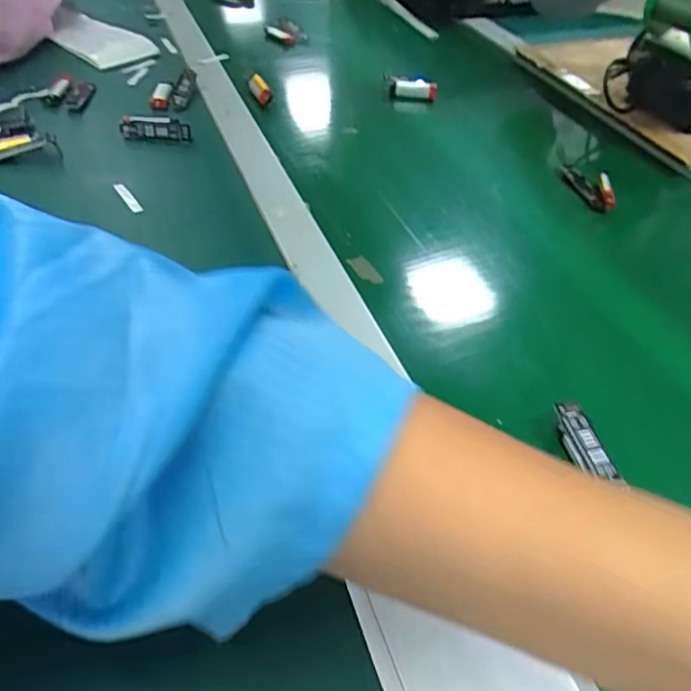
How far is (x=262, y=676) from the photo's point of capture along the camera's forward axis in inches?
12.50

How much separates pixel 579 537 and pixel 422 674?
12.6cm

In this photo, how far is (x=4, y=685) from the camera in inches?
11.21

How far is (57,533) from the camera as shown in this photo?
0.530 ft

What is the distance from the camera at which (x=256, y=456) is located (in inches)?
6.71

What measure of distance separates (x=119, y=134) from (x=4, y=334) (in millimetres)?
512

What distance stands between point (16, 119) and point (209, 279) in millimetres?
555

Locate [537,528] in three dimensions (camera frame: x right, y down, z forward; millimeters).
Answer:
(51, 48, 153)

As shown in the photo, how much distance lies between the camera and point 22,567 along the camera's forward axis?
0.170 metres

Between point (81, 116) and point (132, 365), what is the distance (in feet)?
1.886

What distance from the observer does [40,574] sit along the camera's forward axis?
17.4 centimetres

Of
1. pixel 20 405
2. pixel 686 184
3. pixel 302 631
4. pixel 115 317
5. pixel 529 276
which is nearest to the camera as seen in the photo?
pixel 20 405

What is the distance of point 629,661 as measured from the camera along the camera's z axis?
0.146 m

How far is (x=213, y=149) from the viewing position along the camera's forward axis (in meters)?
0.577

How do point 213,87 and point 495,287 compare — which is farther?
point 495,287

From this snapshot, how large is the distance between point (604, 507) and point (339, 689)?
0.756 feet

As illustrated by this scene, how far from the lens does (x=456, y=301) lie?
1.228 metres

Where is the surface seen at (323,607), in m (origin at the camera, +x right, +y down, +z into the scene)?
(-0.012, 0.142, 0.315)

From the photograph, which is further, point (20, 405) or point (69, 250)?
point (69, 250)

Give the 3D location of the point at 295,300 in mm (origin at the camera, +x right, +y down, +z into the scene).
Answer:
(-19, -17, 220)

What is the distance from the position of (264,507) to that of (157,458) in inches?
1.33

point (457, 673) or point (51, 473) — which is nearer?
point (51, 473)

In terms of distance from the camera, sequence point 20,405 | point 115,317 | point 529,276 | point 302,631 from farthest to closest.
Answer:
point 529,276
point 302,631
point 115,317
point 20,405
